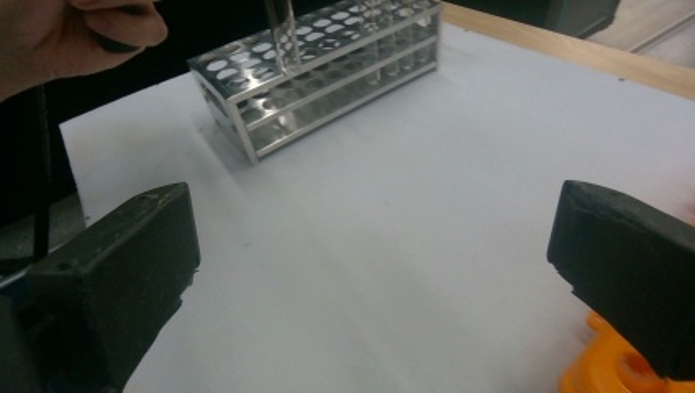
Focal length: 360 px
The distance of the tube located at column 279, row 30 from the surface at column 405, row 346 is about 25.6 cm.
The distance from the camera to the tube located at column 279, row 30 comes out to 29.2 cm.
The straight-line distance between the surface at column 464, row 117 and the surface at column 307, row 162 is 15.9 cm.
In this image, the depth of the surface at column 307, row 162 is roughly 32.9 cm.
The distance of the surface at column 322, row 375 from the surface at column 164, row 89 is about 42.4 cm.
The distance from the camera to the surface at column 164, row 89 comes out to 46.6 cm.
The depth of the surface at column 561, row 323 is 20.4 cm.
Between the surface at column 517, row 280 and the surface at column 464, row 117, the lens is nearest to the surface at column 517, row 280.
